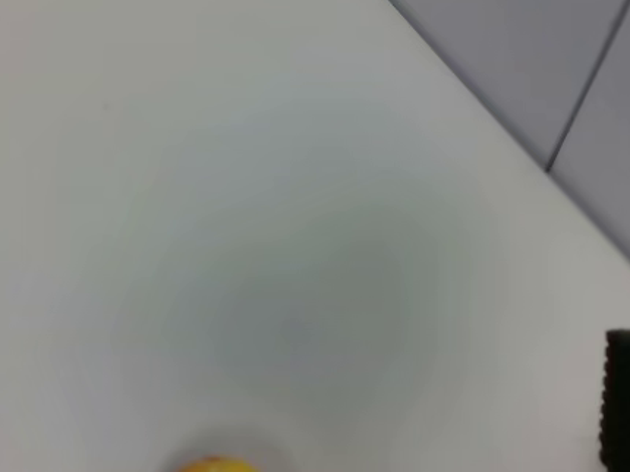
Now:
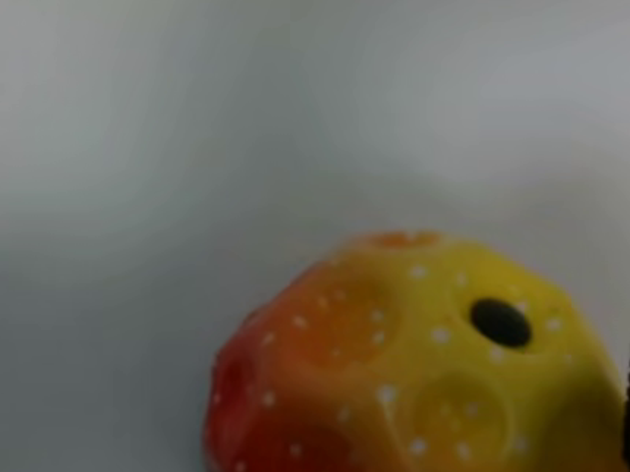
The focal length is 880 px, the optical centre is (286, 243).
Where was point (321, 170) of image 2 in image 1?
[197, 440]
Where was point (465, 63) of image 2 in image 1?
[265, 397]
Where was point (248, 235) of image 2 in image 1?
[162, 466]
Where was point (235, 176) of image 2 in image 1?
[160, 440]
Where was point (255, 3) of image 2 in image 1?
[180, 365]
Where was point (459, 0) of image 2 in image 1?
[267, 369]
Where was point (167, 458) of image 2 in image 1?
out of view
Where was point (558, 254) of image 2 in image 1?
out of view
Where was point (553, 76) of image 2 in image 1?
[301, 405]
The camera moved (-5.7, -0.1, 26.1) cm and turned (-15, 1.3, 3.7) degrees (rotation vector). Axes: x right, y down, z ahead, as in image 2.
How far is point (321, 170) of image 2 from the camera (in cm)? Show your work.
Match in image 1: (197, 440)
Lens distortion: small
With the camera's turn undone = (197, 440) rotated by (15, -1.3, -3.7) degrees = (184, 213)
Disparity in x = 184 - 321 = -137 px
Pixels from centre = 184 - 286 = -102 px
Depth = (focal length · move right - pixels from centre · move ahead) / disparity = (880 · (-5.7) - (-102) · 26.1) / (-137) = (-5016 - (-2662.2)) / (-137) = -2353.8 / (-137) = 17.2 cm
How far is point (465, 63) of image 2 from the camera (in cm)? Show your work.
Match in image 1: (265, 397)
Lens distortion: small
With the camera's turn undone = (265, 397) rotated by (15, -1.3, -3.7) degrees = (248, 167)
Disparity in x = 248 - 465 = -217 px
Pixels from centre = 248 - 286 = -38 px
Depth = (focal length · move right - pixels from centre · move ahead) / disparity = (880 · (-5.7) - (-38) · 26.1) / (-217) = (-5016 - (-991.8)) / (-217) = -4024.2 / (-217) = 18.5 cm
